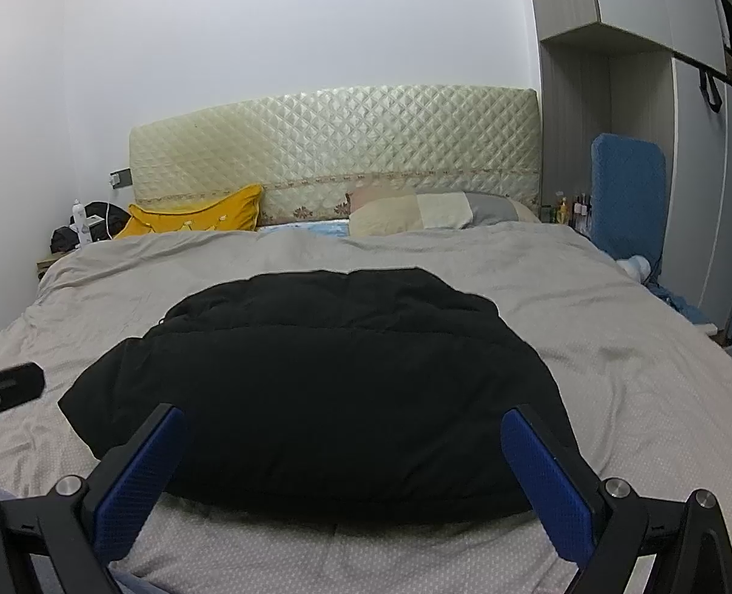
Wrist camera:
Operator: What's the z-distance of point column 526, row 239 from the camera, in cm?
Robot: 95.8 cm
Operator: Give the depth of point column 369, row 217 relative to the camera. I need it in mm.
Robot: 1168 mm
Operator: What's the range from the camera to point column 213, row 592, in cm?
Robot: 23.3 cm
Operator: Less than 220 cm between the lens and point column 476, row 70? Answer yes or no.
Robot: yes
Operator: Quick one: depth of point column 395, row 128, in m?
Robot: 1.281 m
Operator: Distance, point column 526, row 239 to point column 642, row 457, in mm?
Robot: 737 mm
